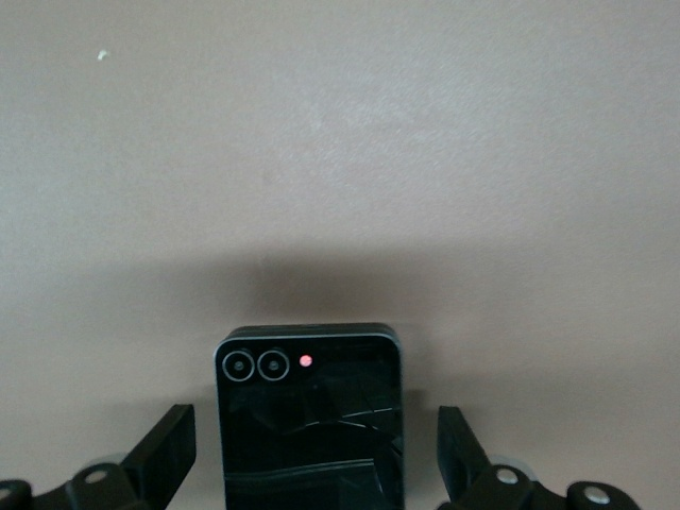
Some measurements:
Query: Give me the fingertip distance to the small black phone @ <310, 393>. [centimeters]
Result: 1.5cm.
